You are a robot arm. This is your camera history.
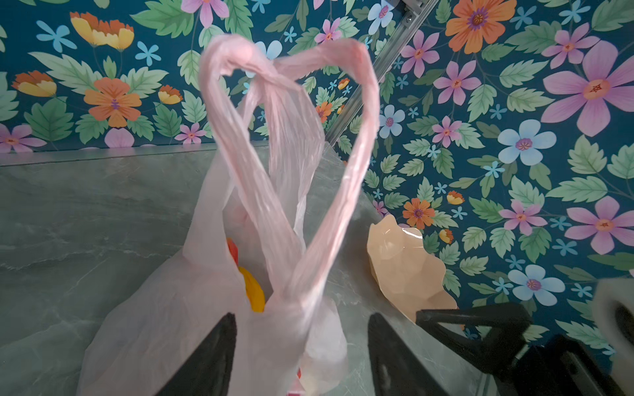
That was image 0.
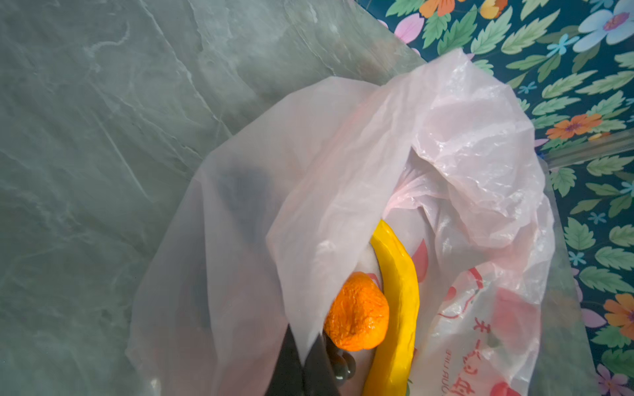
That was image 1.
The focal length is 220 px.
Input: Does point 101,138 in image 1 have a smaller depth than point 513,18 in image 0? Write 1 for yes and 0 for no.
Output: 1
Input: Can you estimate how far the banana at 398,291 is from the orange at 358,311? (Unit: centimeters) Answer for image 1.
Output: 6.2
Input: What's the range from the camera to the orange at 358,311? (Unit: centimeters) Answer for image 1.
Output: 16.8
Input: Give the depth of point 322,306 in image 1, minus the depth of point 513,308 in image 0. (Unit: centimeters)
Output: -9.8
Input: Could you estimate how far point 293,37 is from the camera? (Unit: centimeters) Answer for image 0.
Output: 44.1
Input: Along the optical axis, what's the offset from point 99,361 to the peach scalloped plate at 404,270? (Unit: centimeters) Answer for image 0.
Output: 33.4
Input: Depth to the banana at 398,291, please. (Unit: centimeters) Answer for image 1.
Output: 20.8
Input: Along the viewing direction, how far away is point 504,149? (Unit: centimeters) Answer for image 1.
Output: 19.0
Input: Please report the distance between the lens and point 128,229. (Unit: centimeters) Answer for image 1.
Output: 14.3
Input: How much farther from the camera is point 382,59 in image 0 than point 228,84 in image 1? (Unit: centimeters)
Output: 41.6
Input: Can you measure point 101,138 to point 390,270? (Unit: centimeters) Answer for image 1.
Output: 25.2
